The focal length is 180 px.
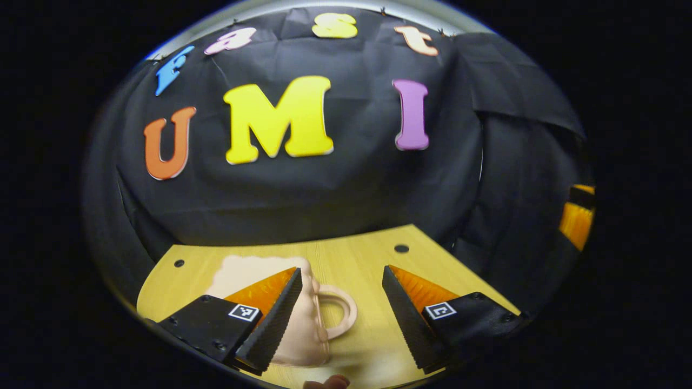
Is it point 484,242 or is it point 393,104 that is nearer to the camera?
point 393,104

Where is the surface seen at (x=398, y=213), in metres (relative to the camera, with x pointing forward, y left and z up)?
(0.639, -0.205, -0.076)

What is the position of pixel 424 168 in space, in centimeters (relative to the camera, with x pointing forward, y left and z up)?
(59.6, -30.0, 12.2)

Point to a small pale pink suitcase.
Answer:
(307, 329)

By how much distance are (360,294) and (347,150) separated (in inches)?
18.14

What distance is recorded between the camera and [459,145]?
578 millimetres

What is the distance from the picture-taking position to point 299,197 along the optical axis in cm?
52.0

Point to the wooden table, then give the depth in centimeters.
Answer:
[367, 254], 51.6 centimeters

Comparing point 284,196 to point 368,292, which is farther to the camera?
point 284,196

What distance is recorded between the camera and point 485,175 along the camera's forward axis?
558 mm

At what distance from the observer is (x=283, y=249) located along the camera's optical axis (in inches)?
21.32

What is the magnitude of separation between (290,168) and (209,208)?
0.34m

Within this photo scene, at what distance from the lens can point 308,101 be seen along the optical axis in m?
0.43

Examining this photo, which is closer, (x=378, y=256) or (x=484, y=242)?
(x=378, y=256)

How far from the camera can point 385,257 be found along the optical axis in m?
0.49

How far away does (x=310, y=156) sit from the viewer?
0.49 metres

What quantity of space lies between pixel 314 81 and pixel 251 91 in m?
0.20

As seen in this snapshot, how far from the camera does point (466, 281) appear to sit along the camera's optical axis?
0.34 m

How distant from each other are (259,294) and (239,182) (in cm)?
47.3
